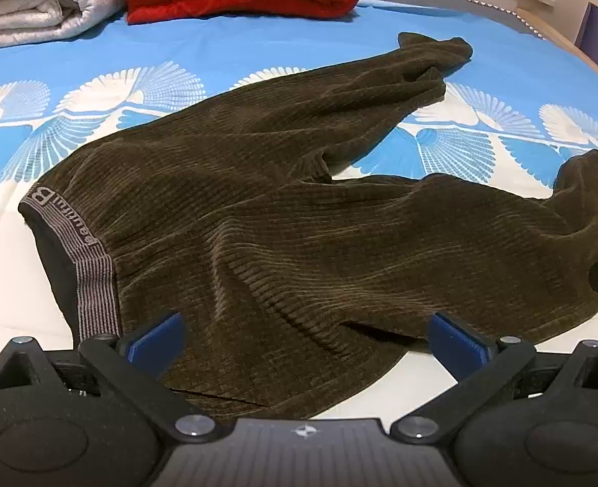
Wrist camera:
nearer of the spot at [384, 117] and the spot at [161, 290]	the spot at [161, 290]
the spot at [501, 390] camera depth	70mm
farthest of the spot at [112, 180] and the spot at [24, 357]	the spot at [112, 180]
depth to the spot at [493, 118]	573mm
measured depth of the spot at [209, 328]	301mm
